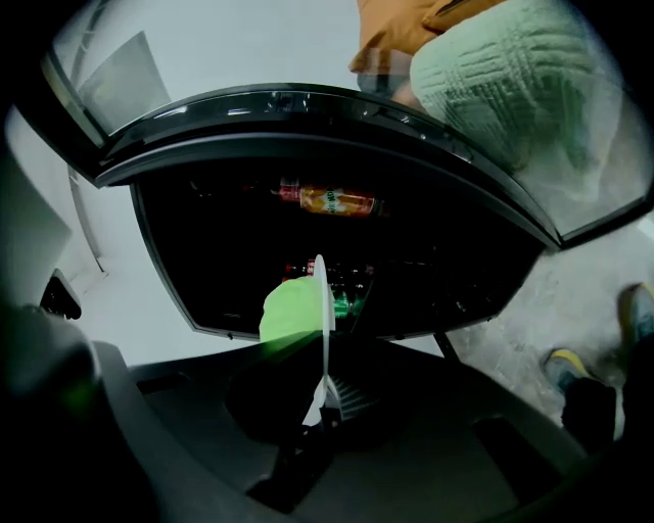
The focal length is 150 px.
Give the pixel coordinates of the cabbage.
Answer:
(289, 310)

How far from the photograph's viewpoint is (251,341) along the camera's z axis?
301 millimetres

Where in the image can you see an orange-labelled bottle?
(334,201)

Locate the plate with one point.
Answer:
[325,297]
